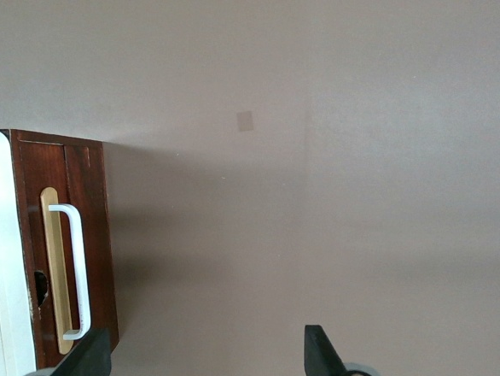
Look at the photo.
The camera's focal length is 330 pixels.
- I'm aiming for the white bar handle at <78, 266>: left or right from here?
- Left.
- In the approach direction, what's the distance between the fingertips and the white bar handle at <78, 266>? Give it in centimeters.
- About 23.0 centimetres.
